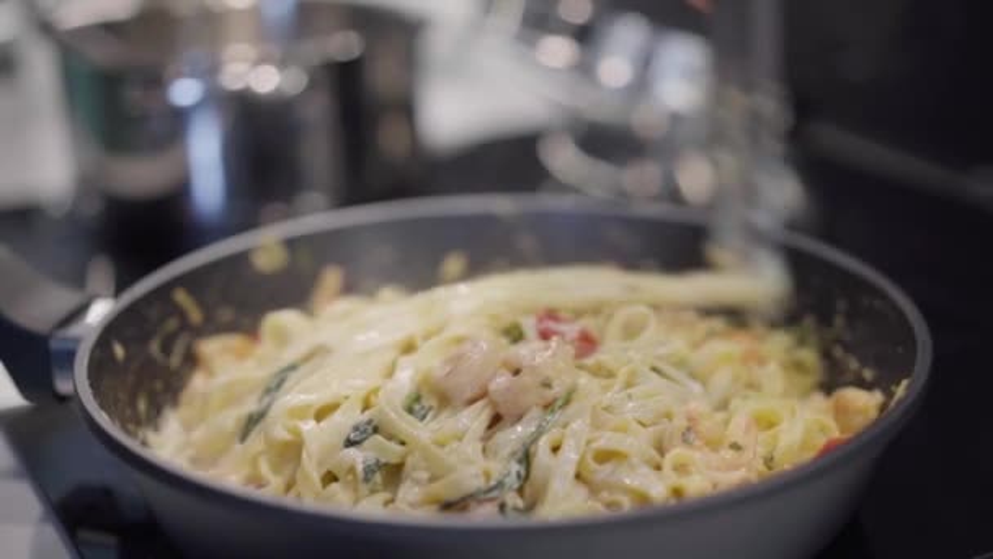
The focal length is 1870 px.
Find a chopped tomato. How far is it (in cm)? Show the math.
Pixel: (565, 332)
Edges: (536, 317), (595, 348)
Span in the image = √((595 − 536)² + (348 − 317)²) = 67 px
Actual span ≈ 2.3 cm
Distance from the camera = focal length × actual span / span in the image = 1870 × 2.3 / 67 = 64.2 cm
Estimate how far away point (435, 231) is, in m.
0.737
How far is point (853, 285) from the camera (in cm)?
66.4
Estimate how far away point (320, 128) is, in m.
0.877
